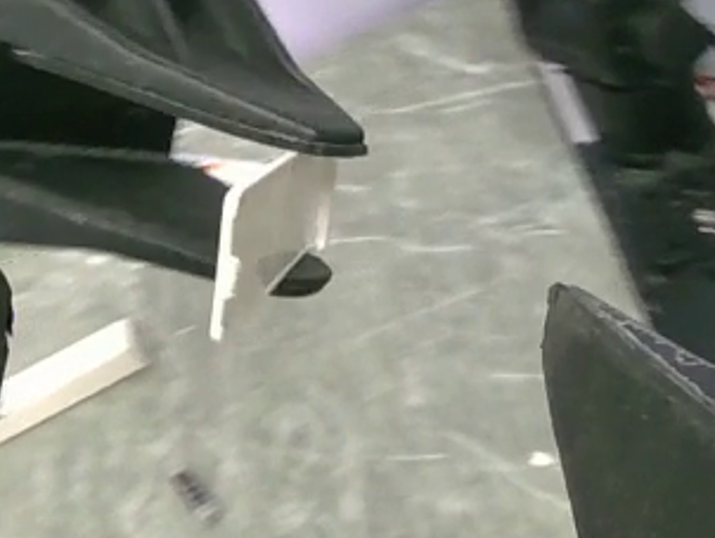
i need the depth for the spot at (x=673, y=205) Answer: 52.3 cm
Assess if the spot at (x=661, y=155) is at a larger distance from the camera than the spot at (x=110, y=240). True or false? Answer: true
Which one is more distant from the lens: the spot at (x=216, y=46) or the spot at (x=517, y=86)? Answer: the spot at (x=517, y=86)
How far does the camera sit from the spot at (x=711, y=77)? Answer: 57.1 cm
Checking: how far is the spot at (x=261, y=328) from my camera right now? Answer: 60.3 cm
What is the true 3D distance from the spot at (x=661, y=155) to the spot at (x=517, y=86)? Answer: 14.3 cm
I'd like to know the distance between the spot at (x=673, y=205) and the spot at (x=216, y=46). Answer: 38.7 cm
